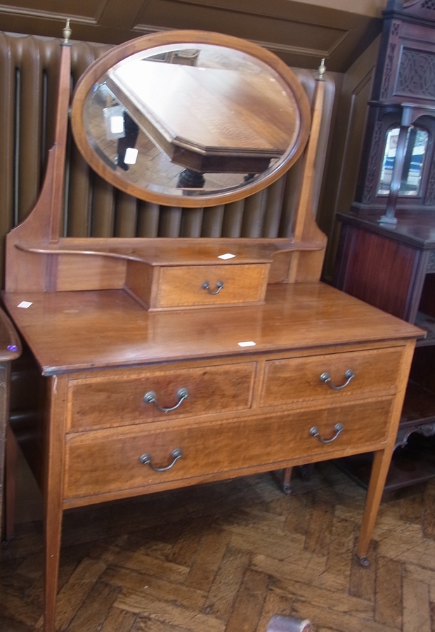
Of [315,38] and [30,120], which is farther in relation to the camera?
[315,38]

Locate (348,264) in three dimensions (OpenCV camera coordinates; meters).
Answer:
(0.46, -0.18, 2.35)

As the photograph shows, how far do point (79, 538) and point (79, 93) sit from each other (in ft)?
4.29

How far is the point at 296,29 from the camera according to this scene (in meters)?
2.07

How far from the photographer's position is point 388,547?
219 cm

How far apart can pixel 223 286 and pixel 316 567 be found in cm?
92

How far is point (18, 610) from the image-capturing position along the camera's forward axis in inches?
70.1

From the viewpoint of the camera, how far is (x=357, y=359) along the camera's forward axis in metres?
1.80

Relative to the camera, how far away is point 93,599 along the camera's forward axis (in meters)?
1.84

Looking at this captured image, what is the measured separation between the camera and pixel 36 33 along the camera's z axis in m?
1.82

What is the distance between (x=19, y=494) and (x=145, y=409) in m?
0.79

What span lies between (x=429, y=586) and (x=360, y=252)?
108 centimetres

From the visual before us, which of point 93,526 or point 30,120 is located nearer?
point 30,120

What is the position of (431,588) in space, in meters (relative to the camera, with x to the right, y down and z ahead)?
(0.65, 0.82, 2.02)

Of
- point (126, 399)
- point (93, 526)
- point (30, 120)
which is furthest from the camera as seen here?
point (93, 526)

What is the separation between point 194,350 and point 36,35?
0.98m

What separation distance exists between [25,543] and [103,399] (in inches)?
31.3

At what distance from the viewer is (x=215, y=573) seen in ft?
6.54

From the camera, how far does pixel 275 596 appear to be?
6.32 ft

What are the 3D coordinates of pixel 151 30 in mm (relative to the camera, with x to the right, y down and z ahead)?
(-188, -815, 1912)

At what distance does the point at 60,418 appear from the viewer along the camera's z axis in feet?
4.78

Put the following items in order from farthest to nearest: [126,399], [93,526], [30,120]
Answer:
[93,526] > [30,120] > [126,399]

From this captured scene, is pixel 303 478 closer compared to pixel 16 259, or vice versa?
pixel 16 259
